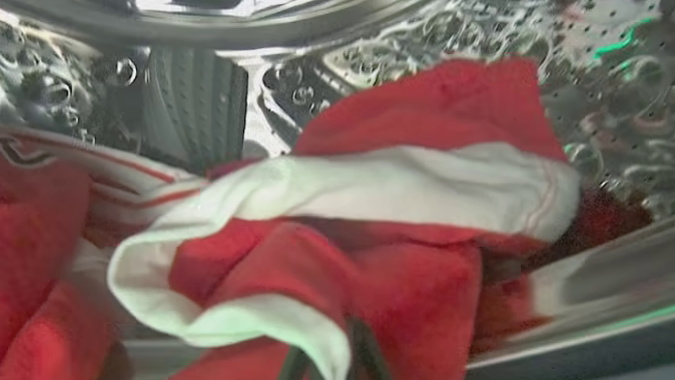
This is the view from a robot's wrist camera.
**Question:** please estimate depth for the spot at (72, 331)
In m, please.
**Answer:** 0.119 m

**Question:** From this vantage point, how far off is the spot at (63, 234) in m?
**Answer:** 0.145 m

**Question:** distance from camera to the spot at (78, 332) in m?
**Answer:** 0.120 m

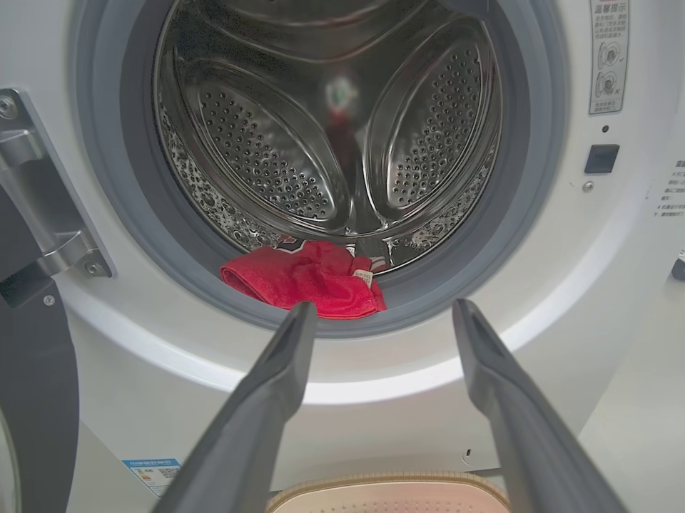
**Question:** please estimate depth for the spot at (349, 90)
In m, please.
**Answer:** 0.452 m

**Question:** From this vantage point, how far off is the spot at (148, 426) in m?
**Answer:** 0.348 m

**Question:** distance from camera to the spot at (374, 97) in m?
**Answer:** 0.456 m

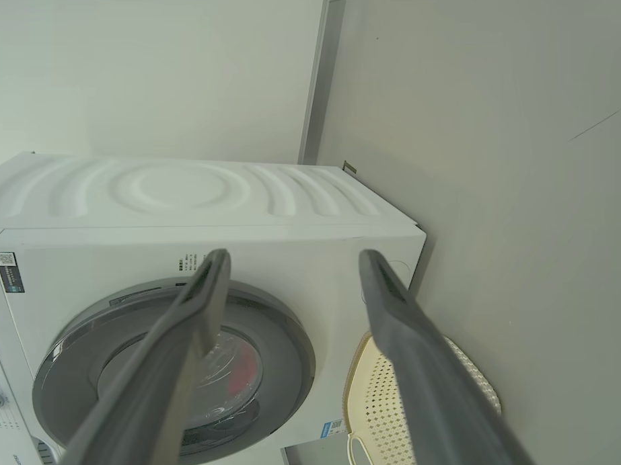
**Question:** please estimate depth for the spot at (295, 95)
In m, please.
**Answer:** 0.952 m

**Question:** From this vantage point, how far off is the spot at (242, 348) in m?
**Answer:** 0.601 m

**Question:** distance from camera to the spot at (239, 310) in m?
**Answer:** 0.482 m

